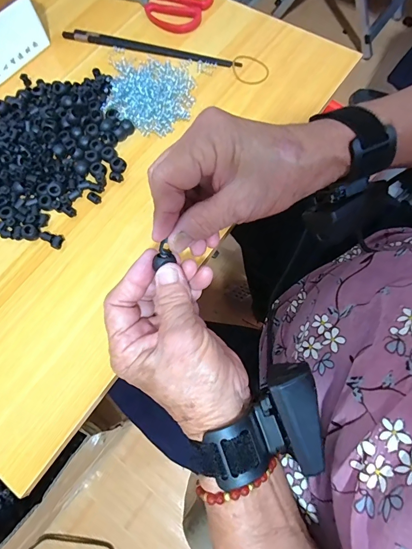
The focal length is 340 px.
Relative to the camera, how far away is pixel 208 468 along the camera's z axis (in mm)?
214

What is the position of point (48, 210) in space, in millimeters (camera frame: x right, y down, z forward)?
(-170, -70, 362)

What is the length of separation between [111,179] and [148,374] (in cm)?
23.7

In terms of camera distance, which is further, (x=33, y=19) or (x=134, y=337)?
(x=33, y=19)

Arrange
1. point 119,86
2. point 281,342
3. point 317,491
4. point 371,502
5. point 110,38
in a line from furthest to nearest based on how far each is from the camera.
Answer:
point 110,38, point 119,86, point 281,342, point 317,491, point 371,502

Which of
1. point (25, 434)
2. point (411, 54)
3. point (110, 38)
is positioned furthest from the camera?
point (411, 54)

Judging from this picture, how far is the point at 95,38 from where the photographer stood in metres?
0.448

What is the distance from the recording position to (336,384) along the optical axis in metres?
0.266

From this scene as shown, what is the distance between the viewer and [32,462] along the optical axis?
288 mm

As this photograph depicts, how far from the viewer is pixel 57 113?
39.5 cm

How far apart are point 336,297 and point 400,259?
6.2 cm

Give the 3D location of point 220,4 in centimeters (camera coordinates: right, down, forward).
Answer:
(2.1, -38.5, 46.8)

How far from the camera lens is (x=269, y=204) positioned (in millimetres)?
221

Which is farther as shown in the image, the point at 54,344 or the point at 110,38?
the point at 110,38

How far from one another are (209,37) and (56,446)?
0.506m

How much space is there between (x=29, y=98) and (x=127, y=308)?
327 mm

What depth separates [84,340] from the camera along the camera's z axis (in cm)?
32.4

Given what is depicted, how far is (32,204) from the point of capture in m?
0.361

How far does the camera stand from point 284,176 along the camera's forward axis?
0.700ft

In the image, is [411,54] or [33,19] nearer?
[33,19]

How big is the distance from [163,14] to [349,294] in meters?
0.457

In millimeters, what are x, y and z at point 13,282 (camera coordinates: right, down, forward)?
(-194, 7, 339)

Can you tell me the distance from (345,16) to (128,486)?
5.296ft
